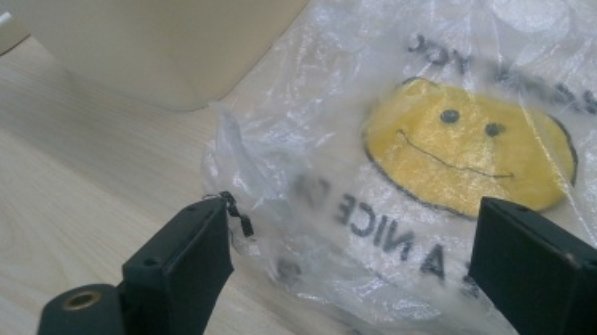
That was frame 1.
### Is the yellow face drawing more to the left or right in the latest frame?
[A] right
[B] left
A

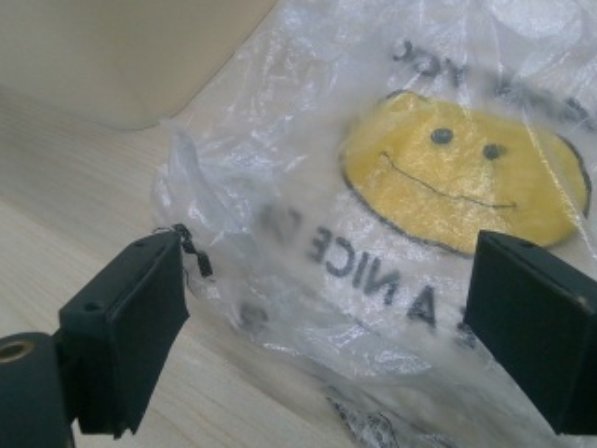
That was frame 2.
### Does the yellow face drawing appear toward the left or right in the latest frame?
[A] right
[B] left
A

